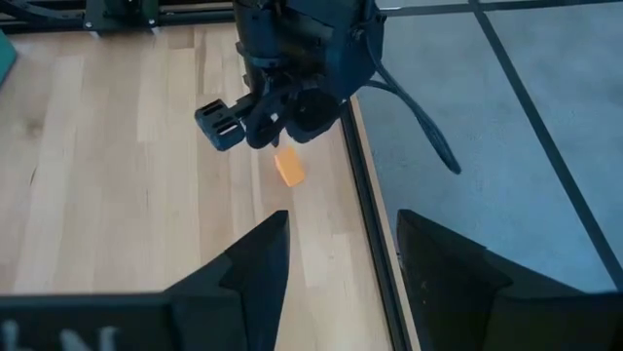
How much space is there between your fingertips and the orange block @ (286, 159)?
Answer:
40.1 centimeters.
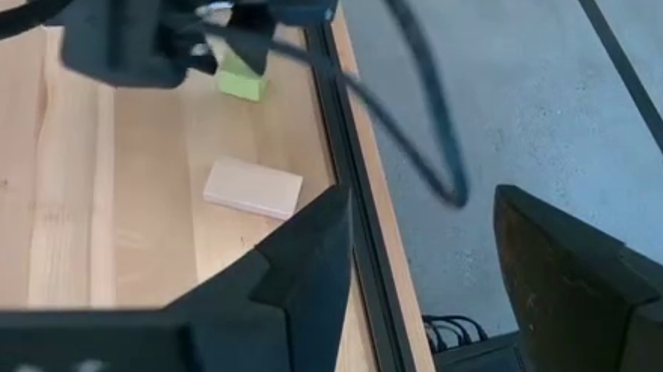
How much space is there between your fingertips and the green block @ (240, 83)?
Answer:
28.9 centimeters.
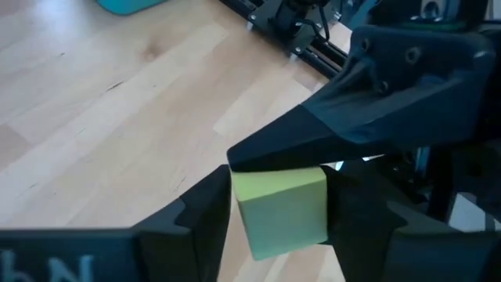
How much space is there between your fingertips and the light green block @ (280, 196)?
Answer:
2.2 centimeters.
